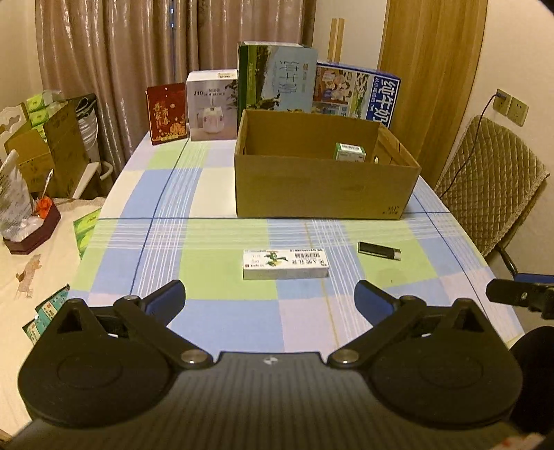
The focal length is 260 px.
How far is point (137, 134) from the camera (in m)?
1.503
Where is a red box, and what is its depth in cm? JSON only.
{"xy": [167, 114], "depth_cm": 61.7}
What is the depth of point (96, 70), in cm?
110.4
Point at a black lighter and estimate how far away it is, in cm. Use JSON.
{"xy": [378, 250], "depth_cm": 41.8}
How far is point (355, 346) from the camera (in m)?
0.063
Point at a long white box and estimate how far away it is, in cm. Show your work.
Pixel: (286, 264)
Opposite edges: (242, 265), (328, 263)
Apparent size = sqrt((328 - 242)^2 + (265 - 263)^2) = 86 px
Physical size ≈ 12.5 cm
Depth = focal length * physical size / apparent size = 260 * 12.5 / 86 = 37.8 cm
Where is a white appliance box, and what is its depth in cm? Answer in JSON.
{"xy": [212, 106], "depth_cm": 61.8}
